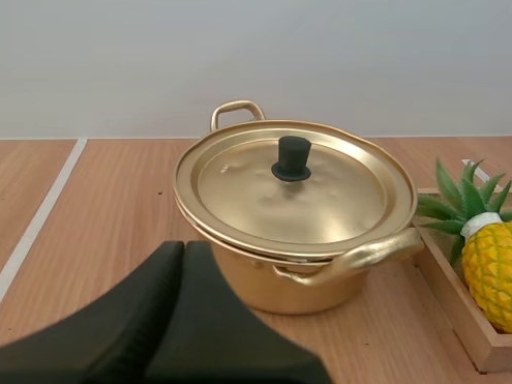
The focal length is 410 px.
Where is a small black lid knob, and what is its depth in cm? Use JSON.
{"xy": [290, 169], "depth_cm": 28.0}
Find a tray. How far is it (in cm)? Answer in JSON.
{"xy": [494, 352], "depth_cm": 23.2}
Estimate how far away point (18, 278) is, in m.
0.301
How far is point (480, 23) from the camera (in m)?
0.444
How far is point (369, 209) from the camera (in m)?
0.263
